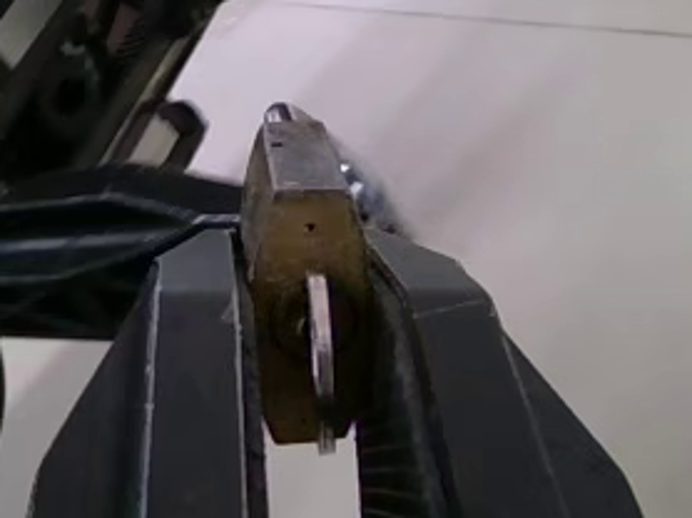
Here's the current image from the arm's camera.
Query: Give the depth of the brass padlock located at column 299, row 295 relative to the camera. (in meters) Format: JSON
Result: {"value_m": 0.090}
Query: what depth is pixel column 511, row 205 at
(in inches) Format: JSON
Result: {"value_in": 13.7}
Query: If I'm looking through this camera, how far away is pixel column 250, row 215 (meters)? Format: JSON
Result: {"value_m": 0.100}
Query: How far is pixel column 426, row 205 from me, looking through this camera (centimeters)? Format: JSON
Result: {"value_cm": 37.6}
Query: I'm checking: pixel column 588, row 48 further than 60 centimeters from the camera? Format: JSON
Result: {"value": false}
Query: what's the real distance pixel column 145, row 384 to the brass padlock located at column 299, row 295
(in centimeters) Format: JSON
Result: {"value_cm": 2.3}
